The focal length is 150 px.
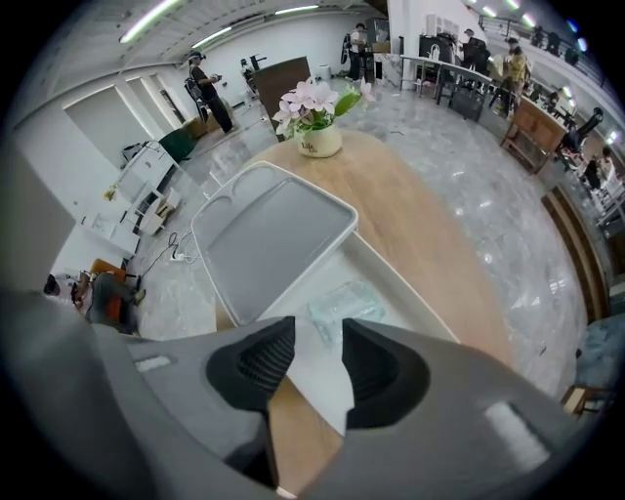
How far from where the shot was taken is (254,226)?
20.4 cm

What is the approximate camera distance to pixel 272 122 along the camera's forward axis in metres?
1.194

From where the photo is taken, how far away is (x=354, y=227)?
0.566 ft

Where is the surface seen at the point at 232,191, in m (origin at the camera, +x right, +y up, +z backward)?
(-0.159, 0.103, -0.251)

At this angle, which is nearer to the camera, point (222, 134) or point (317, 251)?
point (317, 251)

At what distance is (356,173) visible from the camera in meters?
0.325

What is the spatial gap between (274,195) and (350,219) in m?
0.125

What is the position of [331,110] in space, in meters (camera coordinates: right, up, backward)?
(0.033, 0.286, -0.247)

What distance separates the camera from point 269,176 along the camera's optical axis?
0.818ft

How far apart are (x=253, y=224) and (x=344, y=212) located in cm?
13.0

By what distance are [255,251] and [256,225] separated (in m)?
0.042

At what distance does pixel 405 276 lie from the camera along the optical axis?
0.209m

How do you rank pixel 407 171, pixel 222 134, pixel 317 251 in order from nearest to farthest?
pixel 317 251, pixel 407 171, pixel 222 134

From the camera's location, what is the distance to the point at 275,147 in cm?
47.1

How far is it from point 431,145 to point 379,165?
135.1cm

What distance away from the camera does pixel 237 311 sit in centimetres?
15.5

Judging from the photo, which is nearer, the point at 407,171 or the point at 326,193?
the point at 326,193

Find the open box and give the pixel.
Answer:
(407,286)
